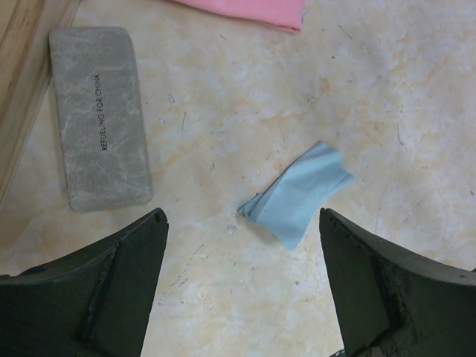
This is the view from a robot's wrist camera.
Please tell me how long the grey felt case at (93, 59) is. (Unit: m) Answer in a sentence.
At its longest, the grey felt case at (93, 59) measures roughly 0.157 meters.
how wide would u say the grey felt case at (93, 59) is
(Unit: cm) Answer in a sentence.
The width across the grey felt case at (93, 59) works out to 6.6 centimeters.
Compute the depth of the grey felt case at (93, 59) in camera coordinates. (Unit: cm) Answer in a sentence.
The grey felt case at (93, 59) has a depth from the camera of 24.8 centimeters.
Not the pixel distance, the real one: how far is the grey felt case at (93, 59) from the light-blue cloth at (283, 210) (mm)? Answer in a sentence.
The direct distance between the grey felt case at (93, 59) and the light-blue cloth at (283, 210) works out to 223 millimeters.
